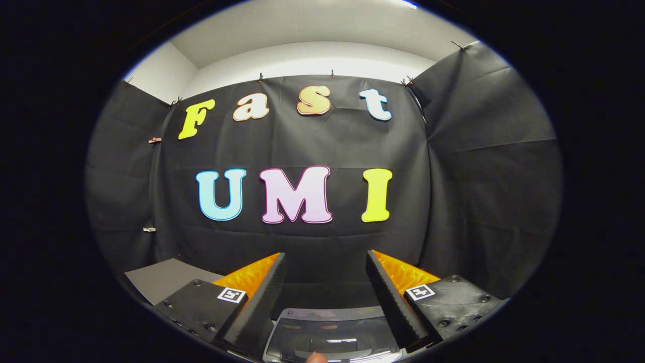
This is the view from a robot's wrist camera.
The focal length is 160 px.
- please estimate depth for the spot at pixel (267,238)
Measure in inches.
- About 24.6 inches
- Does the spot at pixel (233,202) lie beyond 13 inches of the camera?
- Yep
- How far off is the spot at pixel (398,113) from whoever took this picture in inches?
- About 26.8 inches
- Give me the depth of the spot at pixel (251,150). Measure in inches.
- About 24.6 inches
- From the camera, how far is the spot at pixel (201,249) in inches?
- About 23.0 inches
- Say whether the spot at pixel (315,168) is located less than 10 inches from the camera that shot this.
- Nope
